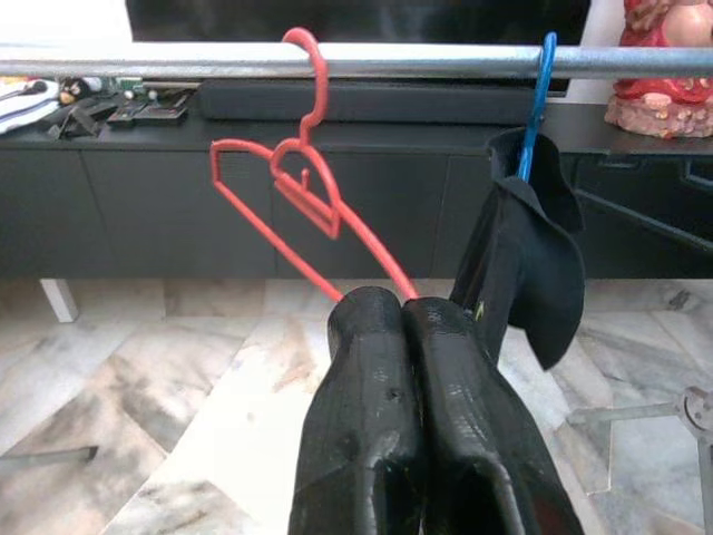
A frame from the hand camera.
What depth would a depth sensor at the camera report for pixel (x=183, y=35), in cm? Roughly is fine. Write numbers in words.
One hundred two centimetres
depth of pixel (x=547, y=147)
Give it in cm. Roughly is fine. Write numbers in words.
Thirty-two centimetres
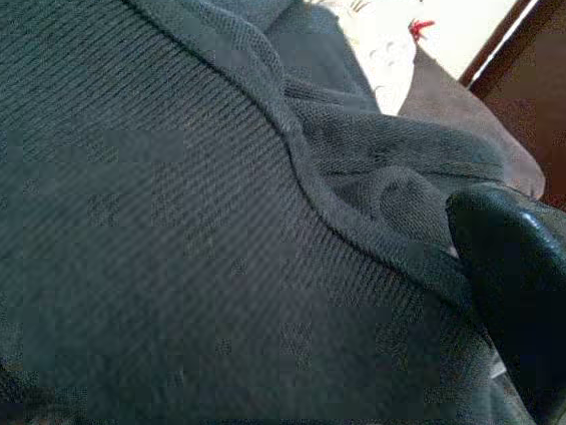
What depth would a depth sensor at the camera report for pixel (x=186, y=367), in cm? Roughly is fine. Write numbers in words.
Six centimetres
depth of pixel (x=216, y=204)
Give it in cm. Roughly is fine. Write numbers in words.
Seven centimetres
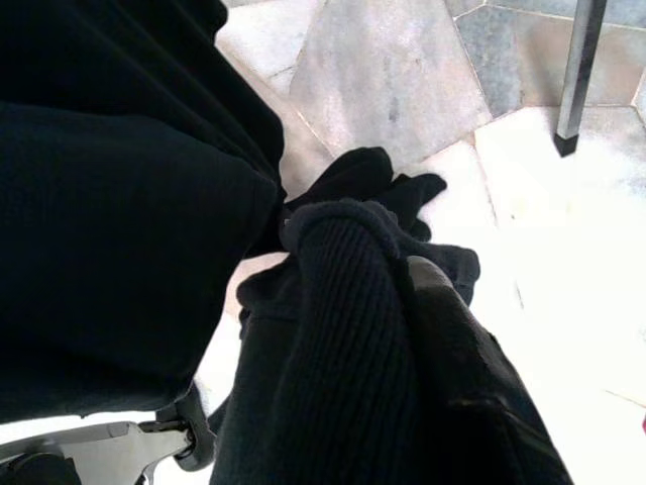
What depth would a depth sensor at the camera report for pixel (x=506, y=321), in cm? Roughly is fine. Write numbers in words.
Sixty-three centimetres
depth of pixel (x=619, y=458)
Give it in cm. Roughly is fine. Write numbers in words.
Sixty-four centimetres
